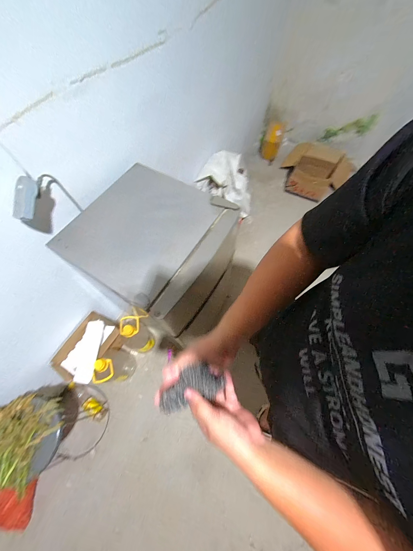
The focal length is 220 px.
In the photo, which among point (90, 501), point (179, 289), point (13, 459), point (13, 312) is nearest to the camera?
point (179, 289)

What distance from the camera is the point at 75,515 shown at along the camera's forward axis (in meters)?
1.053

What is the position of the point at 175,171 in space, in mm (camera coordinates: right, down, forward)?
(-204, -680, 1426)

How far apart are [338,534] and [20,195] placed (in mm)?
897

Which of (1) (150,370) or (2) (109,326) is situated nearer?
(2) (109,326)

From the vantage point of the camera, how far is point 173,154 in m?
1.349

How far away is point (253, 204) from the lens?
1775 millimetres

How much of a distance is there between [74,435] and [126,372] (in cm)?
42.8

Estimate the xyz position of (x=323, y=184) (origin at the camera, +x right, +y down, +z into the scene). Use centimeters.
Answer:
(89.8, -70.1, 167.2)

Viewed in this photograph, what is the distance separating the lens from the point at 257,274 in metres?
0.408

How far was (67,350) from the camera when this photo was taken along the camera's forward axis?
1.147m

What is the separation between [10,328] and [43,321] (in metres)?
0.156

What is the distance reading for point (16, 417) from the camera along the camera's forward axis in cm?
86.0

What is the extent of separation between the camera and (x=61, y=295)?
4.413 feet

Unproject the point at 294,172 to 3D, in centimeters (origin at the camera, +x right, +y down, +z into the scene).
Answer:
(73.9, -86.8, 183.2)

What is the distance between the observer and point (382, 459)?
21.2cm

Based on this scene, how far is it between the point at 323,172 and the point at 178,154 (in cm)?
108.0

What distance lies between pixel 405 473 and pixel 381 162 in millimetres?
317

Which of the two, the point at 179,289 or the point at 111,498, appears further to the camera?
the point at 111,498

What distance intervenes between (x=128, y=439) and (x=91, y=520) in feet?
1.114

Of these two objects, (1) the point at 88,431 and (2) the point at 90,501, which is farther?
(1) the point at 88,431

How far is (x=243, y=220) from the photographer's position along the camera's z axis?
1712mm

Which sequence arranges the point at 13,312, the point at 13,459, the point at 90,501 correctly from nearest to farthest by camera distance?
the point at 13,459, the point at 90,501, the point at 13,312
